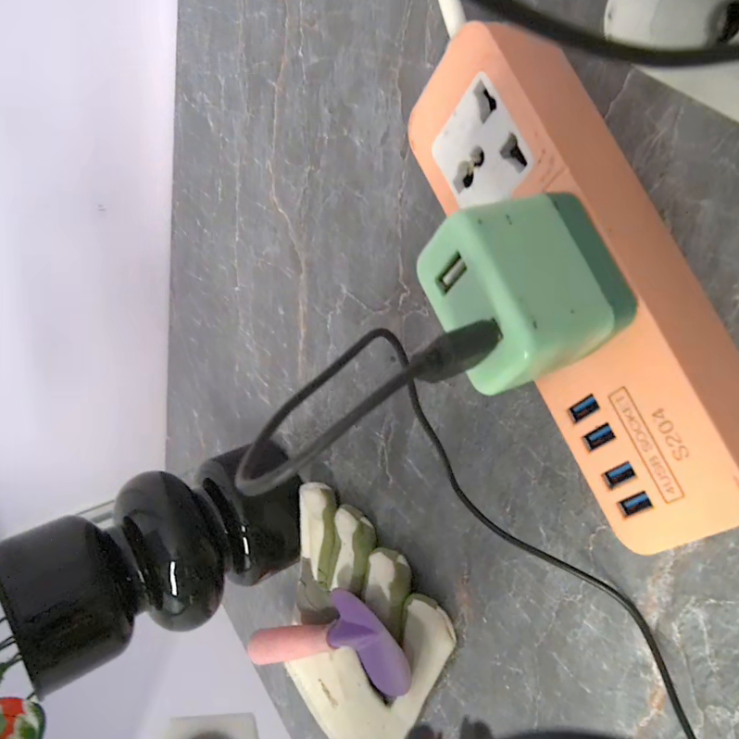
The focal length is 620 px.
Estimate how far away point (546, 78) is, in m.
0.186
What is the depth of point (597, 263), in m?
0.164
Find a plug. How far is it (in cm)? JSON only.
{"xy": [519, 269], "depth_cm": 14.8}
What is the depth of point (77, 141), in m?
0.454
